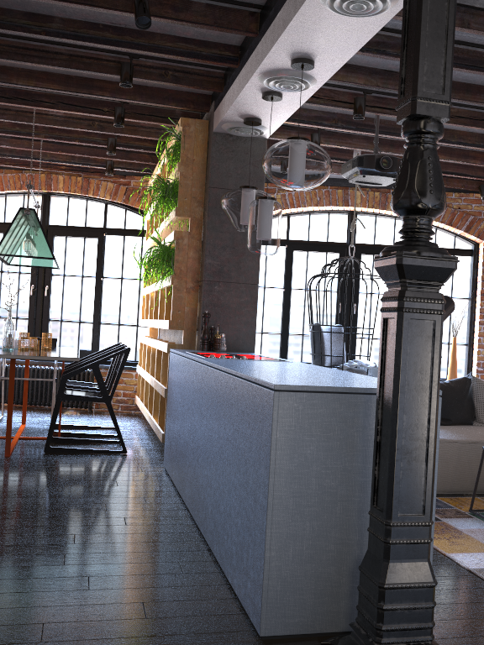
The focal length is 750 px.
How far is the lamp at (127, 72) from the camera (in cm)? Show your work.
Endpoints: (130, 57), (127, 88)
Physical size ≈ 20.2 cm
Size in pixels = √((130 - 127)² + (88 - 57)²) = 31 px
Distance from the camera = focal length · physical size / size in pixels = 750 · 20.2 / 31 = 488.7 cm
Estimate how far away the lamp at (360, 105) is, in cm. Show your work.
Endpoints: (361, 93), (360, 120)
Physical size ≈ 19.4 cm
Size in pixels = √((361 - 360)² + (120 - 93)²) = 27 px
Distance from the camera = focal length · physical size / size in pixels = 750 · 19.4 / 27 = 538.9 cm
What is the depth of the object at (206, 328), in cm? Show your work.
Endpoints: (208, 311), (203, 350)
Physical size ≈ 28.0 cm
Size in pixels = √((208 - 203)² + (350 - 311)²) = 39 px
Distance from the camera = focal length · physical size / size in pixels = 750 · 28.0 / 39 = 538.5 cm
